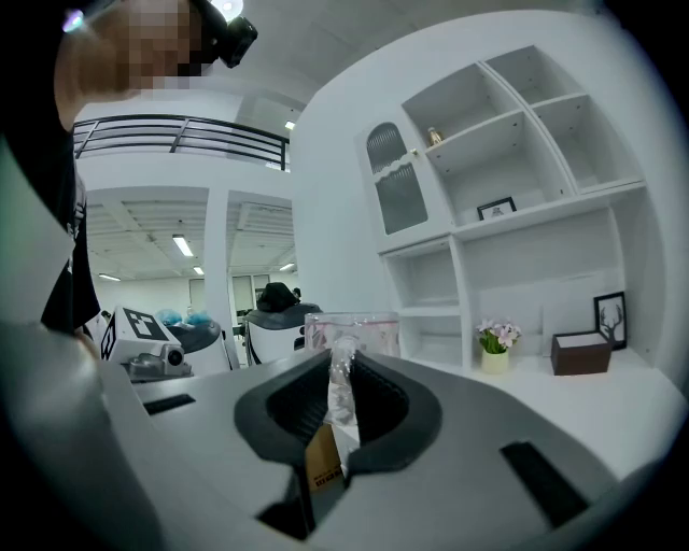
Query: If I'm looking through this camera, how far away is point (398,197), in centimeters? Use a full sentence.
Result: Along the camera's viewing axis, point (398,197) is 57.7 cm out.
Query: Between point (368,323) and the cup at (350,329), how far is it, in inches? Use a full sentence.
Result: The segment joining the cup at (350,329) and point (368,323) has a length of 0.6 in.
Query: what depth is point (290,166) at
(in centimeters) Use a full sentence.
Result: Point (290,166) is at a depth of 206.0 cm.
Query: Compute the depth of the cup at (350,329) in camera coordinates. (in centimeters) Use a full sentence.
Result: The cup at (350,329) sits 11.9 cm from the camera.
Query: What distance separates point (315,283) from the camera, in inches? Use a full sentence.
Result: Along the camera's viewing axis, point (315,283) is 61.8 in out.
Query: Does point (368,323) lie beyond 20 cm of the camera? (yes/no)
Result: no
